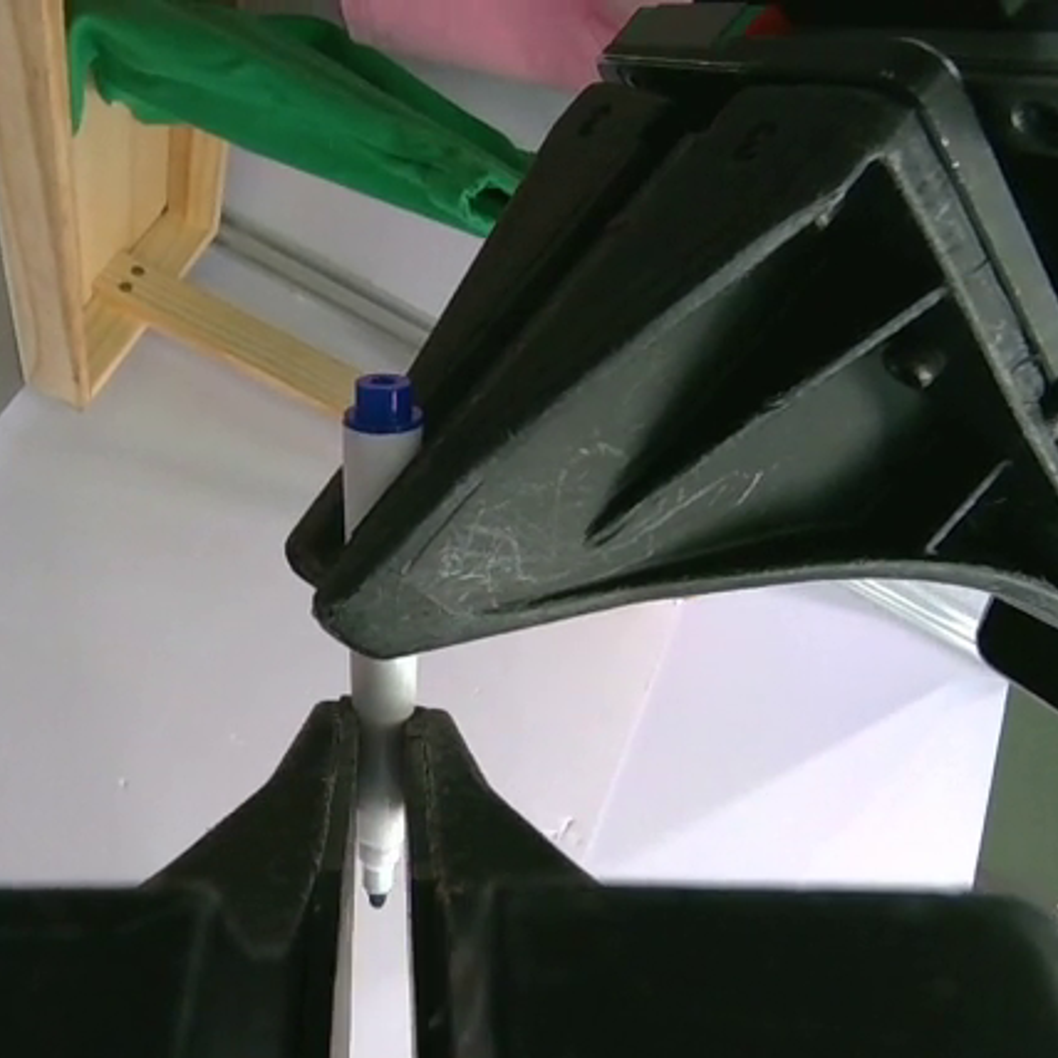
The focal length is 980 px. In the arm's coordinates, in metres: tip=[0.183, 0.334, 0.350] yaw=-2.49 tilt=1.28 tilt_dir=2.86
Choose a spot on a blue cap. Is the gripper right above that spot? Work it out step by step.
Blue cap: pixel (385, 397)
Going straight down, the gripper lands: left of the image
Error right in the image ≈ 0.043 m
Error up in the image ≈ 0.024 m
Image right, in the arm's axes = (cos(yaw), sin(yaw)) = (cos(-2.49), sin(-2.49)) = (-0.795, -0.606)
Image up, in the arm's axes = (-sin(yaw), cos(yaw)) = (0.606, -0.795)
Move = error right · image right + error up · image up = 0.043 · (-0.795, -0.606) + 0.024 · (0.606, -0.795) = (-0.020, -0.045) m
Target = tip + move = (0.183, 0.334) + (-0.020, -0.045) = (0.163, 0.289) m
Distance to move = √((-0.020)² + (-0.045)²) = 0.049 m
Lined up (within 0.02 m)? 0.049 ≥ 0.02, so no
